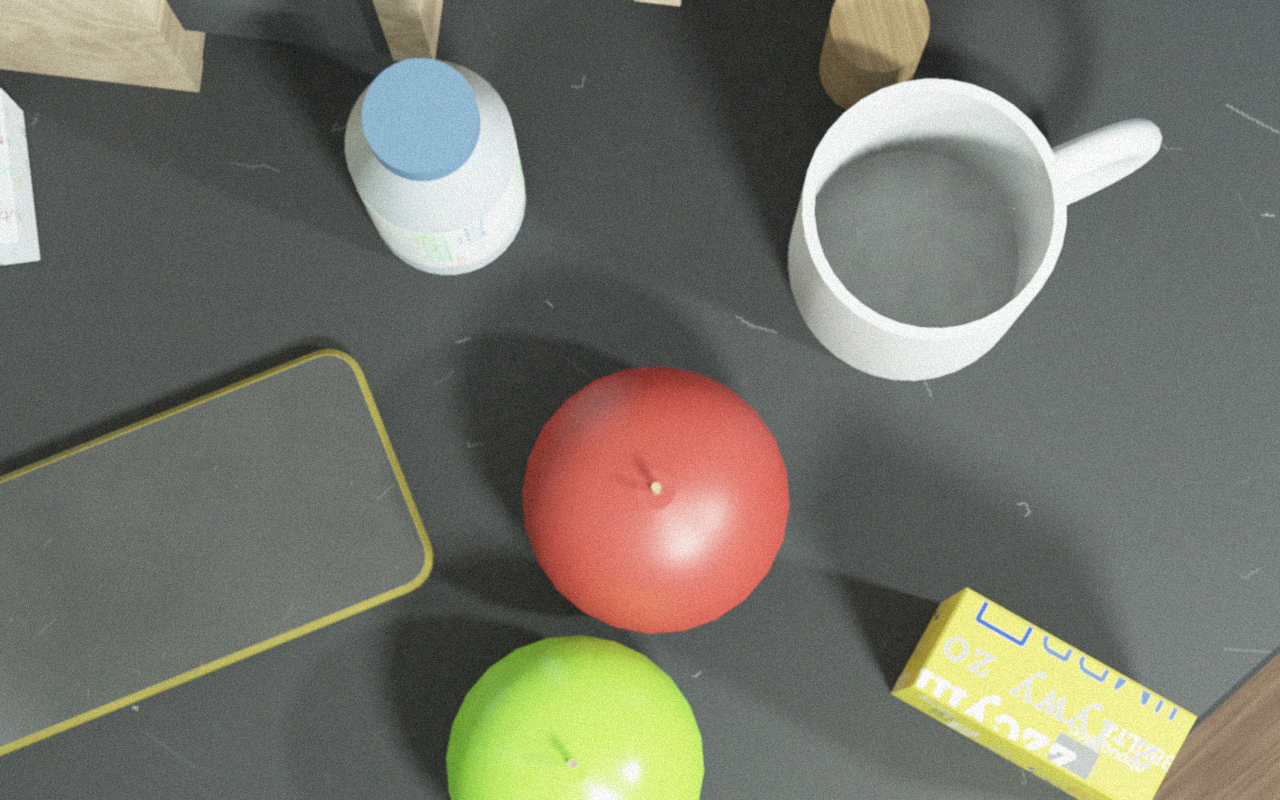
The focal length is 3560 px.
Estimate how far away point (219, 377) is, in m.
1.04
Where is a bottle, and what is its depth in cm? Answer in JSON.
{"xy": [437, 165], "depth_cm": 91.4}
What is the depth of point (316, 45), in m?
1.04
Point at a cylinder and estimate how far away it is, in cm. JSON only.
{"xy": [871, 47], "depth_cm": 98.6}
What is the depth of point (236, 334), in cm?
104.1
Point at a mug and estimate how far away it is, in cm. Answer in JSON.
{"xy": [938, 223], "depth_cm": 104.0}
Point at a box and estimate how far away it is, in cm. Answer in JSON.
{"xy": [1041, 702], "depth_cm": 94.6}
